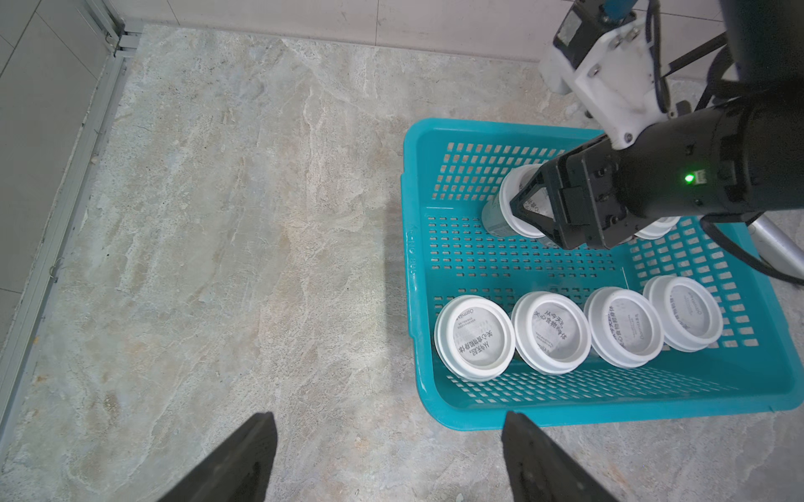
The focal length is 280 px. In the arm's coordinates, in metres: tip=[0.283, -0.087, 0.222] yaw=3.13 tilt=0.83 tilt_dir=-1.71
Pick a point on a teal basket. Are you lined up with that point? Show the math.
Teal basket: pixel (456, 164)
Where the gripper would land, going straight down: (363, 388)
Offset right in the picture ≈ 0.092 m
Offset up in the picture ≈ 0.215 m
Picture right, in the arm's axes = (cos(yaw), sin(yaw)) = (cos(3.13), sin(3.13)) = (-1.000, 0.012)
Picture up, in the arm's axes = (-sin(yaw), cos(yaw)) = (-0.012, -1.000)
Move = offset right × picture right + offset up × picture up = 0.092 × (-1.000, 0.012) + 0.215 × (-0.012, -1.000) = (-0.095, -0.214) m
New position = tip + move = (0.283, -0.087) + (-0.095, -0.214) = (0.188, -0.301) m
Distance to move = √((-0.095)² + (-0.214)²) = 0.234 m
Lined up (within 0.02 m)? 0.234 ≥ 0.02, so no
